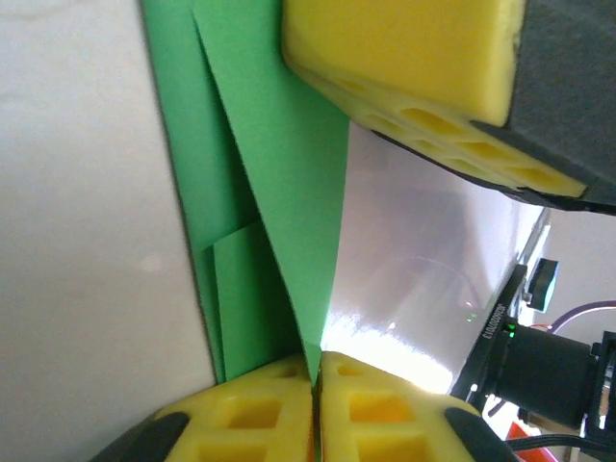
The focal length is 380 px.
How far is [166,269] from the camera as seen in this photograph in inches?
2.48

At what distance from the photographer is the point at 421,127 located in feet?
0.215

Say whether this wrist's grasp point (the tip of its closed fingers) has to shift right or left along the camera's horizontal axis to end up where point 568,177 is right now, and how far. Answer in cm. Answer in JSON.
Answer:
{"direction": "right", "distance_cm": 3.7}

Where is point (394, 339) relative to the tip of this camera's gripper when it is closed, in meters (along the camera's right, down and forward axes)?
(0.032, 0.008, 0.057)

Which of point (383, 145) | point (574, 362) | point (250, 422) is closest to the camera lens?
point (250, 422)

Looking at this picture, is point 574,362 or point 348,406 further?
point 574,362

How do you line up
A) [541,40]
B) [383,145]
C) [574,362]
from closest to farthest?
[541,40] → [383,145] → [574,362]

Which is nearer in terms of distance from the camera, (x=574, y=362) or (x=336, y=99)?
(x=336, y=99)

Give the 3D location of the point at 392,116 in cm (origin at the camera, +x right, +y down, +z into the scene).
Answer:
(1.5, -2.1, 6.9)

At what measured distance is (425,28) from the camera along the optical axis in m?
0.051

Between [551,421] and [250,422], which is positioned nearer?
[250,422]

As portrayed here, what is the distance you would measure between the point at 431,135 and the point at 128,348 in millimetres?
63

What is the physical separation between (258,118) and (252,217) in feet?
0.060

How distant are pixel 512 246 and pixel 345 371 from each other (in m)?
0.294

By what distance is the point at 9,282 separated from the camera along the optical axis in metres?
0.046

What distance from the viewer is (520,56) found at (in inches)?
1.91

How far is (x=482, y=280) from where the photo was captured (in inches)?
10.19

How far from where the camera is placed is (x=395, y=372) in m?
0.159

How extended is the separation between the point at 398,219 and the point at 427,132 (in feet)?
0.220

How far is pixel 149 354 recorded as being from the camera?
64 millimetres

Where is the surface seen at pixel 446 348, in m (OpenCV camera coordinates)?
(0.080, 0.069, 0.219)

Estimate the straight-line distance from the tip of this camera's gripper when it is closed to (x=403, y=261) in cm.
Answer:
6.3

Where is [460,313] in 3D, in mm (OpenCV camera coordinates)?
(92, 50, 229)

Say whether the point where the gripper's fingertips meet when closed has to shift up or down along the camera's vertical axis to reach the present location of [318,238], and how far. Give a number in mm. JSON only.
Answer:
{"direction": "up", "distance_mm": 33}

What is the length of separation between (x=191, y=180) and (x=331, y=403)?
0.045 m

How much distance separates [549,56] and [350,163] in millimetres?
55

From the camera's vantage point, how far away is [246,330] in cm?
7.6
